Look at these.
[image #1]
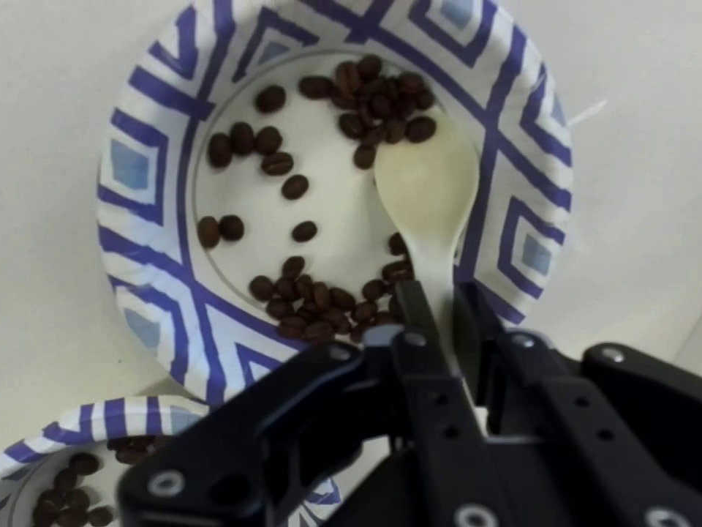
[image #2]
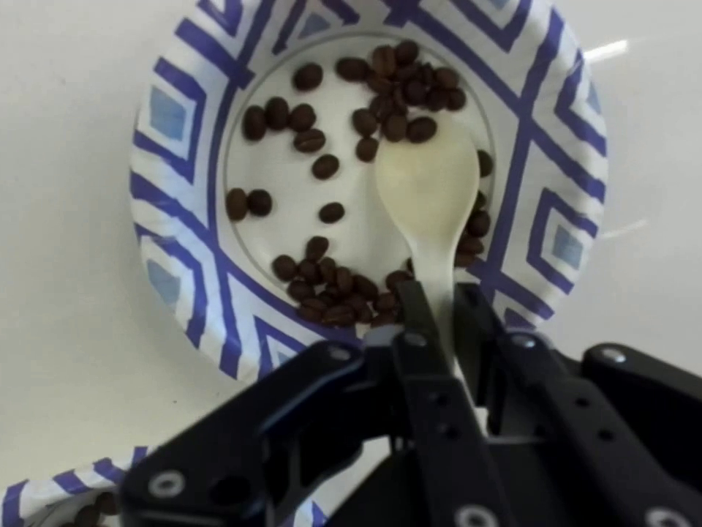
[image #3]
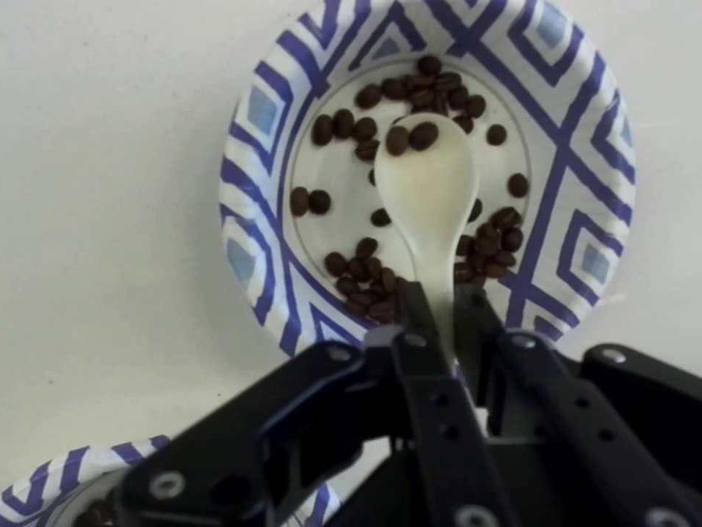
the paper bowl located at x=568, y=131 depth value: 8 inches.
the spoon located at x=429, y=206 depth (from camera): 7 inches.
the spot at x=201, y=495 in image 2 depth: 3 inches.
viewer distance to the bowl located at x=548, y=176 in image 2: 7 inches.
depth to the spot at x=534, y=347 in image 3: 5 inches.
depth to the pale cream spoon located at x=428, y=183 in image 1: 8 inches.
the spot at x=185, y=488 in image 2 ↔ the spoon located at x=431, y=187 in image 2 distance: 5 inches.
